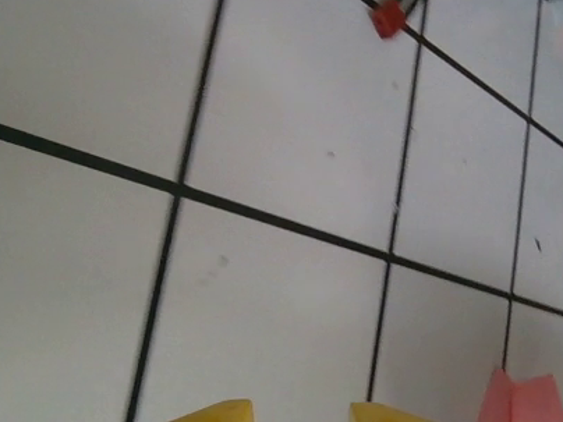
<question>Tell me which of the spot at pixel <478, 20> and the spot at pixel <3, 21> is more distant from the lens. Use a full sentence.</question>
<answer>Checking the spot at pixel <478, 20> against the spot at pixel <3, 21>, the farther from the camera turns out to be the spot at pixel <478, 20>.</answer>
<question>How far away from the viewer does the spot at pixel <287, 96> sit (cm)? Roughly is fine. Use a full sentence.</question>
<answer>The distance between the lens and the spot at pixel <287, 96> is 20 centimeters.</answer>
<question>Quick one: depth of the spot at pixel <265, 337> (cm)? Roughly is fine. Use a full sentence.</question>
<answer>In camera coordinates, the spot at pixel <265, 337> has a depth of 19 centimeters.</answer>
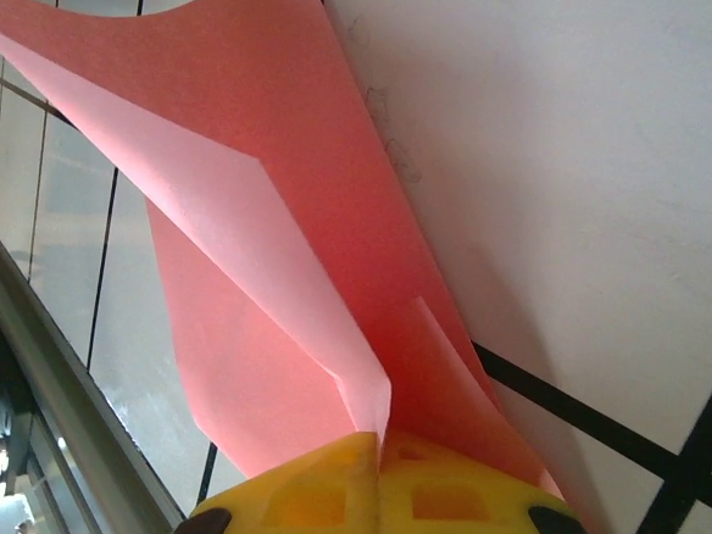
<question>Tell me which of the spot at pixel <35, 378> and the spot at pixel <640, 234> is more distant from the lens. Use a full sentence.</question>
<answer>Checking the spot at pixel <35, 378> against the spot at pixel <640, 234>, the farther from the camera turns out to be the spot at pixel <35, 378>.</answer>
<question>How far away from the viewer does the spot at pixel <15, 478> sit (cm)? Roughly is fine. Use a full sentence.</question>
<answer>The distance between the lens and the spot at pixel <15, 478> is 29 centimeters.</answer>
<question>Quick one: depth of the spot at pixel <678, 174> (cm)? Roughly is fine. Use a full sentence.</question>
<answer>In camera coordinates, the spot at pixel <678, 174> has a depth of 6 centimeters.</answer>
